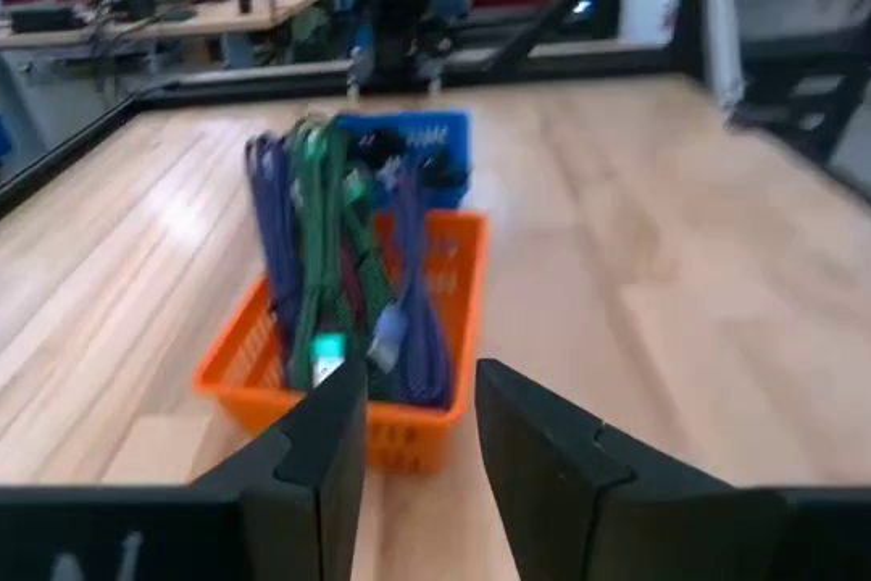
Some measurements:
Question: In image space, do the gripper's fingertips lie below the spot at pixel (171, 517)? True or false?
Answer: False.

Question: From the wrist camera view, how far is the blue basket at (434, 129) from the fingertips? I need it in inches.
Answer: 15 in.

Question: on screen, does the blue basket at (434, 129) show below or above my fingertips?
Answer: Above.

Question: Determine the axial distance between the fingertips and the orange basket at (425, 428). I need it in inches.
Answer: 3 in.

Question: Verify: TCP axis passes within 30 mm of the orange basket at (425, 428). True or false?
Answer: False.

